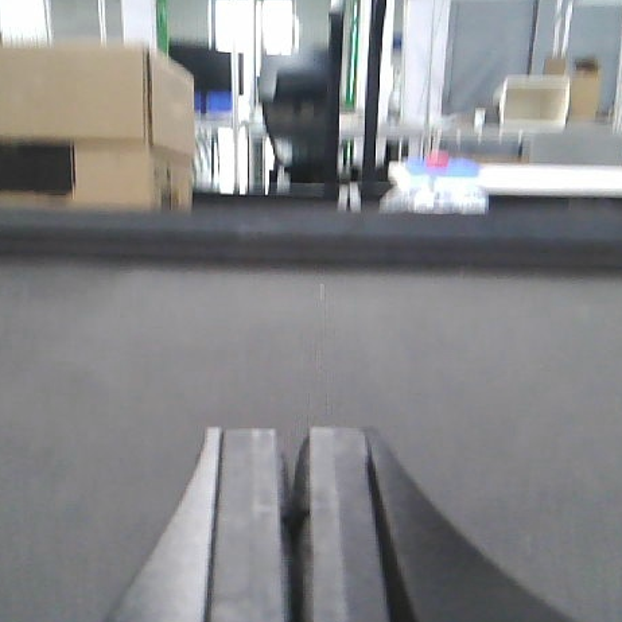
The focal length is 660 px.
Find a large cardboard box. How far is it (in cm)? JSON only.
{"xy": [66, 125], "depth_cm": 89.2}
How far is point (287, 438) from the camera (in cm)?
47.3
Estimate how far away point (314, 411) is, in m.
0.503
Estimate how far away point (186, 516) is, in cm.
9.3
